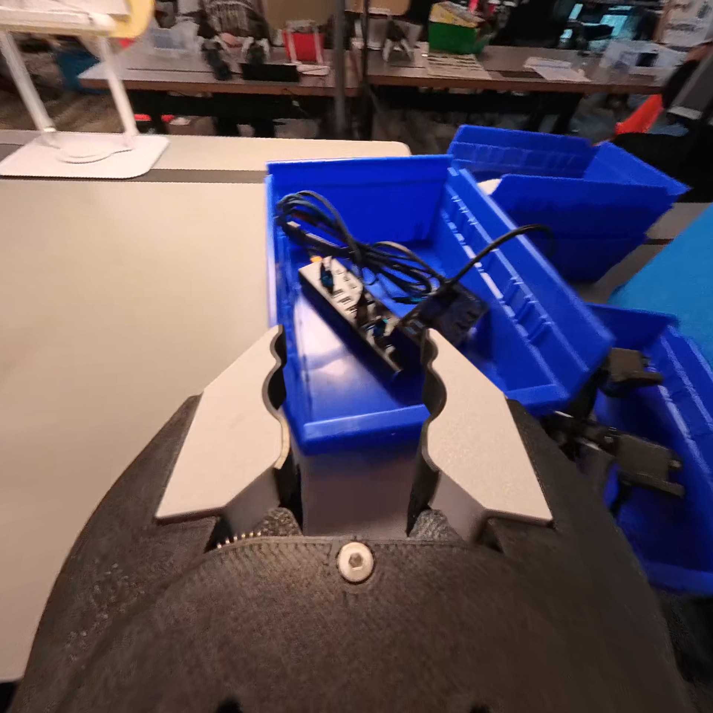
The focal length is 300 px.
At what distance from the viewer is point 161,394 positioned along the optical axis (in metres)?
0.267

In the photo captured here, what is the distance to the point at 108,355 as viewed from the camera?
0.946 feet

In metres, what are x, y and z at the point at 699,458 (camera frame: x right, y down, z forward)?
(0.372, 0.111, 0.324)

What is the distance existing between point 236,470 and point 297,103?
1856 mm

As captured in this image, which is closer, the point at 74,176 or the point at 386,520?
the point at 386,520

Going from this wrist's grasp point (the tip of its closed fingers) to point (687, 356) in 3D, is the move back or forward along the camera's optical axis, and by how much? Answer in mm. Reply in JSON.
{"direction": "forward", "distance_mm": 202}

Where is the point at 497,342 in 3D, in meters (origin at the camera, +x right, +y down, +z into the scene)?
(0.136, -0.013, 0.289)

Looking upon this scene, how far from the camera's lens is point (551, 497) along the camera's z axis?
0.066m

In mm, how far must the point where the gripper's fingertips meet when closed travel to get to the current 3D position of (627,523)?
342

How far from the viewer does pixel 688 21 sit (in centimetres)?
159.3

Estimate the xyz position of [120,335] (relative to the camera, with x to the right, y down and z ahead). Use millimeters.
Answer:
(-239, -21, 303)

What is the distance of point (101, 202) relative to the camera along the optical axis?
439 mm

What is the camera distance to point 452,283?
27.8cm

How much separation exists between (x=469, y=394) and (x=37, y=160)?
30.39 inches

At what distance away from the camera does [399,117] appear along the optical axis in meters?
3.229

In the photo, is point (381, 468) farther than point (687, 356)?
No

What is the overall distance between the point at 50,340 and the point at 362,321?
30.9 centimetres

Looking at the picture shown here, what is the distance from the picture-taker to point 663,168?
143.8 centimetres

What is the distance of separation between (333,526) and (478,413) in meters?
0.172

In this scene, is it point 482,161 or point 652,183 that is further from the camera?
point 482,161

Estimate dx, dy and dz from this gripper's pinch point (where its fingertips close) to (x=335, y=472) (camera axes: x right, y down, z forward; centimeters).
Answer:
(-1.5, 10.5, 8.1)

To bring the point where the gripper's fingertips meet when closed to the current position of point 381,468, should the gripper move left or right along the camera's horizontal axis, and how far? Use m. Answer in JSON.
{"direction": "right", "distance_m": 0.021}

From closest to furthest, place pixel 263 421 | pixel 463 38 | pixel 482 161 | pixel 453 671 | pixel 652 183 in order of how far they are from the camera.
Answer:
pixel 453 671, pixel 263 421, pixel 652 183, pixel 482 161, pixel 463 38

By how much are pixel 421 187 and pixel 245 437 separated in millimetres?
379

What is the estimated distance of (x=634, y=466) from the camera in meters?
0.249

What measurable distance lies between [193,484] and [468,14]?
2.511 meters

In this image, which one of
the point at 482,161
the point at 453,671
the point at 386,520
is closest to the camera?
the point at 453,671
